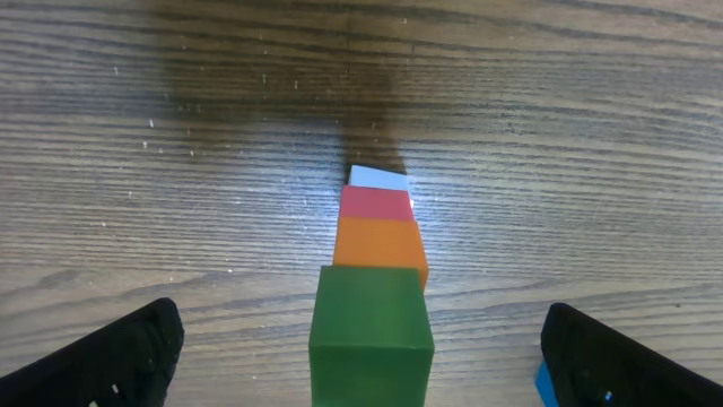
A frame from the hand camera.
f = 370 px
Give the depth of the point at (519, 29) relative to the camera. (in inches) 5.6 in
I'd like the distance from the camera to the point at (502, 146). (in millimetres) 162 mm
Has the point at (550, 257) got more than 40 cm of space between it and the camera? no
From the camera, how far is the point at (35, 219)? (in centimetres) 17.9 cm
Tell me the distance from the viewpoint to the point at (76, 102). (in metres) 0.154 m
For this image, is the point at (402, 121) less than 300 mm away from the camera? yes
